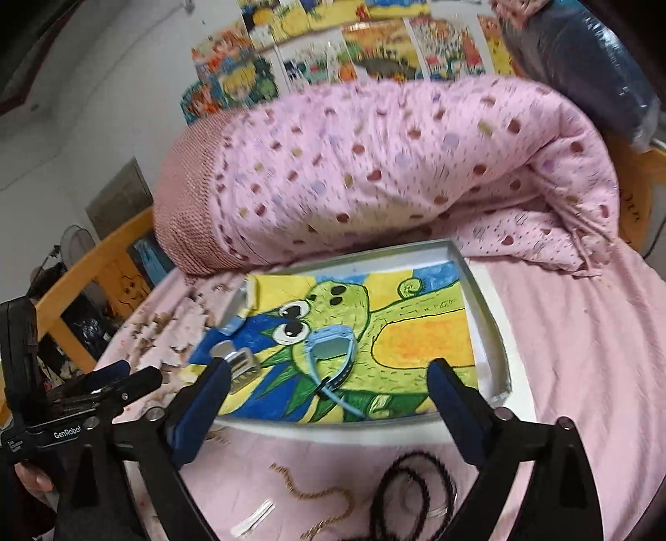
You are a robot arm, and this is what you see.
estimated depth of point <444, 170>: 25.9 cm
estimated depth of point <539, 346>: 20.1 cm
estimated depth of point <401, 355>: 26.7 cm
